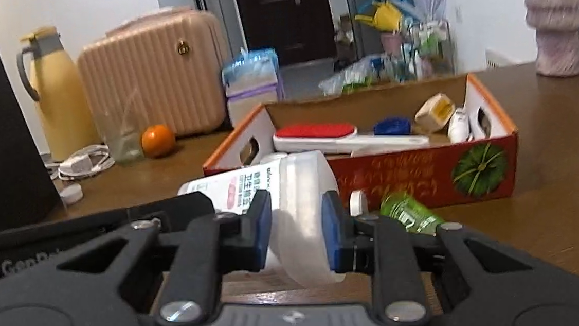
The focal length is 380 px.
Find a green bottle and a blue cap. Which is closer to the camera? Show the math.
Green bottle: pixel (410, 209), depth ≈ 32.8 cm
Blue cap: pixel (392, 125), depth ≈ 55.6 cm
Depths: 32.8 < 55.6
Answer: green bottle
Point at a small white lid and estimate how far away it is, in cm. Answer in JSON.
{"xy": [358, 202], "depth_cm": 34.5}
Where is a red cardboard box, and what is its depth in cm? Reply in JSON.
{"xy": [422, 175], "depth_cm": 35.5}
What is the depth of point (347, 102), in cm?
58.3
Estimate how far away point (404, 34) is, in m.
2.395
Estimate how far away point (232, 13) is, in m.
4.784
